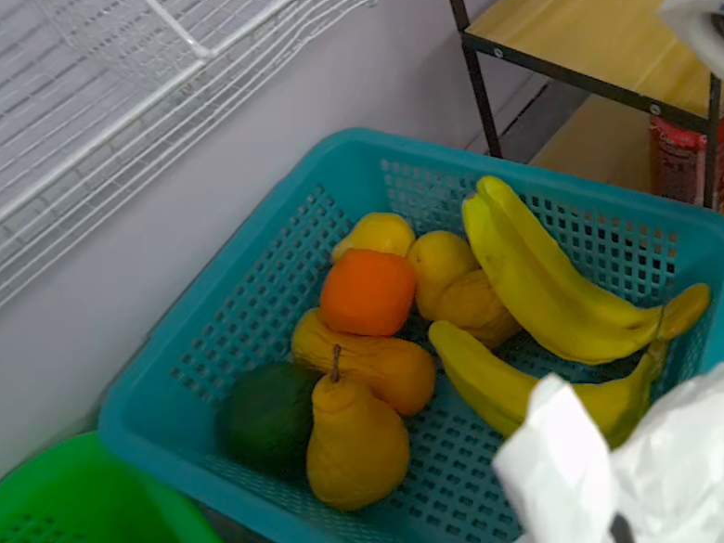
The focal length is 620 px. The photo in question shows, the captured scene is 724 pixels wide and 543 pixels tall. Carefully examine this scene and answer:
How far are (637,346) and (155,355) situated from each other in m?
0.316

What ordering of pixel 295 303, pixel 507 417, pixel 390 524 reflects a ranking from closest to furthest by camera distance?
pixel 507 417, pixel 390 524, pixel 295 303

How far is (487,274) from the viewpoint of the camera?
0.427 meters

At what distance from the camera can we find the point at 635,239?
0.404 meters

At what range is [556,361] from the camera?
0.459 meters

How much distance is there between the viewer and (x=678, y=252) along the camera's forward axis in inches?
15.18

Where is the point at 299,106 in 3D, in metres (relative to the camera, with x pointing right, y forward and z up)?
(-0.043, 0.518, 0.121)

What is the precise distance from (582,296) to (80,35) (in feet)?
1.110

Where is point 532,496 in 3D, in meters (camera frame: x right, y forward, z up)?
(0.020, 0.075, -0.025)

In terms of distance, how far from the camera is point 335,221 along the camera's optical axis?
0.551 meters

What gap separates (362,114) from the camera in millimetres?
560

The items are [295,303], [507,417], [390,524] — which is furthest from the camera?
[295,303]

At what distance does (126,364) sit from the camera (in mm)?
511

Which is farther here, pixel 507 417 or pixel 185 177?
pixel 185 177

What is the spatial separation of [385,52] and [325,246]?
16.3 centimetres

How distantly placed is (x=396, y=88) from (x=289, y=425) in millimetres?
280

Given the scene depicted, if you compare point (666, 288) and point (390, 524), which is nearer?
point (666, 288)

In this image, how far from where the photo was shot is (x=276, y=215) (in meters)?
0.516

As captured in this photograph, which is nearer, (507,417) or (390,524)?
(507,417)

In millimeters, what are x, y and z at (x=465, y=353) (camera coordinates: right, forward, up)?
(70, 424, -51)

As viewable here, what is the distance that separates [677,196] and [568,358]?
0.140 m

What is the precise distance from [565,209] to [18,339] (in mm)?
343

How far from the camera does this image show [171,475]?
0.417 metres
